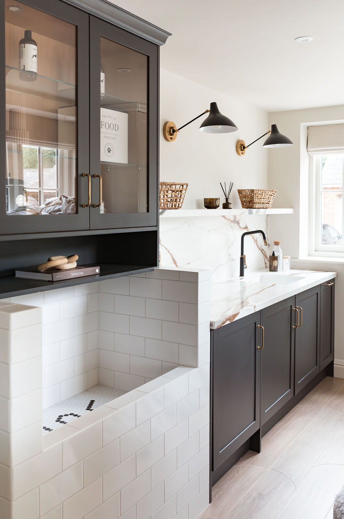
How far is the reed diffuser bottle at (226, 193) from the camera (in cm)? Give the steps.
Opposite edges: (225, 182), (225, 209)
Real span ≈ 20.5 cm
Span in pixels = 209 − 182 = 27 px
Focal length ≈ 450 px
Distance from the camera = focal length × real span ÷ span in pixels = 450 × 20.5 ÷ 27 = 341.7 cm
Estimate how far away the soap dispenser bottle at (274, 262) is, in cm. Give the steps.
Opposite edges: (273, 250), (273, 271)
Real span ≈ 18.4 cm
Span in pixels = 271 − 250 = 21 px
Distance from the camera = focal length × real span ÷ span in pixels = 450 × 18.4 ÷ 21 = 394.3 cm
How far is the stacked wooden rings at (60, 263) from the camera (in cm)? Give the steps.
Opposite edges: (37, 266), (76, 263)
Real span ≈ 14.2 cm
Span in pixels = √((76 − 37)² + (266 − 263)²) = 39 px
Distance from the camera = focal length × real span ÷ span in pixels = 450 × 14.2 ÷ 39 = 163.8 cm
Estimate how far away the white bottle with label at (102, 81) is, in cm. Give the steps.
Opposite edges: (101, 60), (101, 98)
Real span ≈ 14.1 cm
Span in pixels = 98 − 60 = 38 px
Distance from the camera = focal length × real span ÷ span in pixels = 450 × 14.1 ÷ 38 = 167.0 cm
